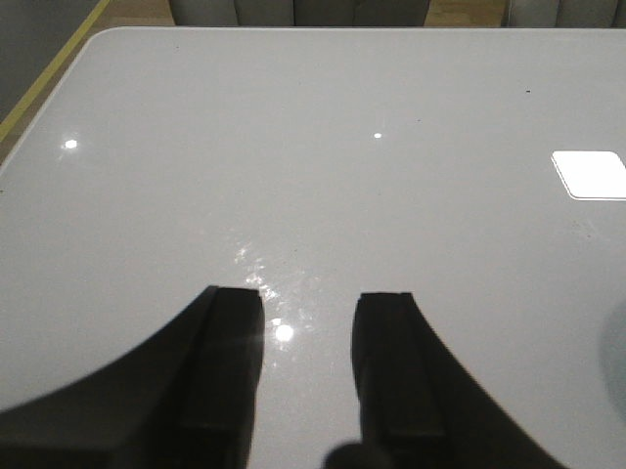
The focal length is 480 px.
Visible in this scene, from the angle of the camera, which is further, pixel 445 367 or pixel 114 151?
pixel 114 151

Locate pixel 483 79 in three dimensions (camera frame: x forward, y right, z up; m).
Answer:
(0.672, 0.236, 0.186)

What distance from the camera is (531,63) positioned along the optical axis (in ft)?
2.304

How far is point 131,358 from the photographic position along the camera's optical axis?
0.081 m

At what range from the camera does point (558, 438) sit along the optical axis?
0.335m

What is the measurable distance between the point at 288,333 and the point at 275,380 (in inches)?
1.59

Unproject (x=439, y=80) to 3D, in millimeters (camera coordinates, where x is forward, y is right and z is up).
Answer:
(670, 175, 184)

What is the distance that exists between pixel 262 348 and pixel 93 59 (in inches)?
28.81

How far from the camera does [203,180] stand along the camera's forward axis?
20.71 inches

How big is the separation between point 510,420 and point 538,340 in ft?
1.164

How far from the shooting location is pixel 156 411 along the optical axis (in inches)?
2.67

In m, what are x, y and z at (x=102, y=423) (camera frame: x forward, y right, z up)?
(0.063, -0.028, -0.028)

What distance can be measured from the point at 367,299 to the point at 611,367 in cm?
35.2

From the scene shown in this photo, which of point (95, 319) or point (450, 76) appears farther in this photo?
point (450, 76)

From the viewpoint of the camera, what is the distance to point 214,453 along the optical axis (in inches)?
2.89

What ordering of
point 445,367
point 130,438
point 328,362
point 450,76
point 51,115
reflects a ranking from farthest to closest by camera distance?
point 450,76 → point 51,115 → point 328,362 → point 445,367 → point 130,438

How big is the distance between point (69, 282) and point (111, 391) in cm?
40.5

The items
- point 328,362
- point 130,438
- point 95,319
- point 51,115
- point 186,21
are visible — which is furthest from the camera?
point 186,21

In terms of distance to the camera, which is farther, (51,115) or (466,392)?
(51,115)

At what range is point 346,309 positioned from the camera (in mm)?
408

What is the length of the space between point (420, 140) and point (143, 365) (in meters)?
0.532

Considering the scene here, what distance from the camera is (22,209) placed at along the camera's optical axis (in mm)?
494

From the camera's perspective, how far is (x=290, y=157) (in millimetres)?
552
